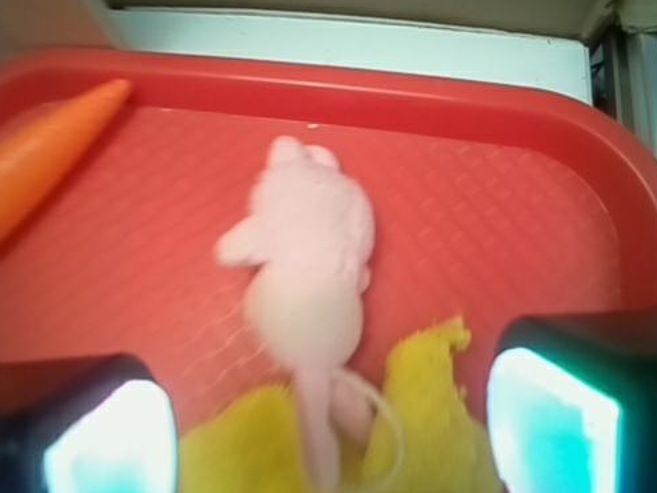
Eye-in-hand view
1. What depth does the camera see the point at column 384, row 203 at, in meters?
0.167 meters
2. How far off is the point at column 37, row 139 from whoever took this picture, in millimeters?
165 millimeters
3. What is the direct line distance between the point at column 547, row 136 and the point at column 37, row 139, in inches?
7.7 inches
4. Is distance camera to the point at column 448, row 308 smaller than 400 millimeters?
yes
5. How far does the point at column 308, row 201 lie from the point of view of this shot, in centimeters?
13.9 centimeters
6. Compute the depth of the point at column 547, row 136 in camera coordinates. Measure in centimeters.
16.2 centimeters
